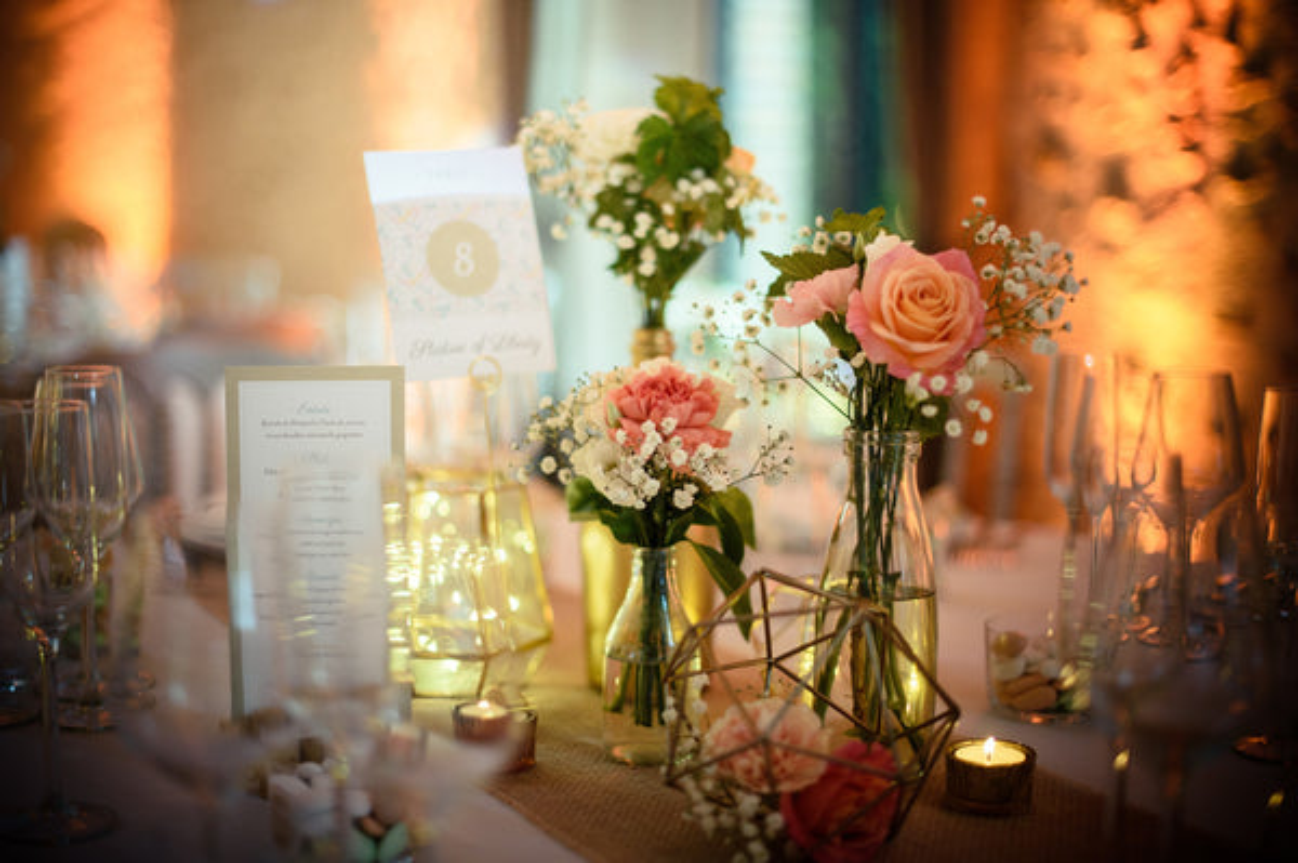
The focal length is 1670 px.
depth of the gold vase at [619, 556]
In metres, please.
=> Its depth is about 1.074 m.
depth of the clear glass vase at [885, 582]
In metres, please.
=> Its depth is about 0.924 m.
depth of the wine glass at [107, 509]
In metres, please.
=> Its depth is about 0.961 m.
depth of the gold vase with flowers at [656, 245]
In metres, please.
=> Its depth is about 1.085 m.
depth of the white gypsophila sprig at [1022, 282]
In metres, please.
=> Its depth is about 0.903 m.
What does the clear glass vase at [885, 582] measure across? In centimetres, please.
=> I'd say 6.4 cm.
